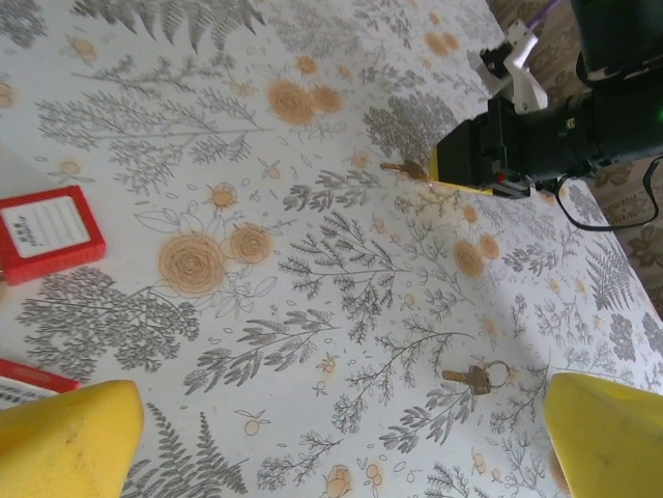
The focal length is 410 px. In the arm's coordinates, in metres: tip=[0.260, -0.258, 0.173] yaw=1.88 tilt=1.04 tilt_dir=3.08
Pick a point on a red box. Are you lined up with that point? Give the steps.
Red box: at (52, 233)
Where the gripper would land if lowered straight down: (187, 433)
Offset right in the image ~ -0.085 m
Offset up in the image ~ 0.087 m
Image right, in the arm's axes = (cos(yaw), sin(yaw)) = (cos(1.88), sin(1.88)) = (-0.304, 0.953)
Image up, in the arm's axes = (-sin(yaw), cos(yaw)) = (-0.953, -0.304)
Move = offset right * image right + offset up * image up = -0.085 * (-0.304, 0.953) + 0.087 * (-0.953, -0.304) = (-0.057, -0.107) m
Goal = tip + move = (0.260, -0.258) + (-0.057, -0.107) = (0.203, -0.365) m
Length of the move = sqrt((-0.057)**2 + (-0.107)**2) = 0.121 m
Lined up (within 0.02 m)? 0.121 >= 0.02, so no
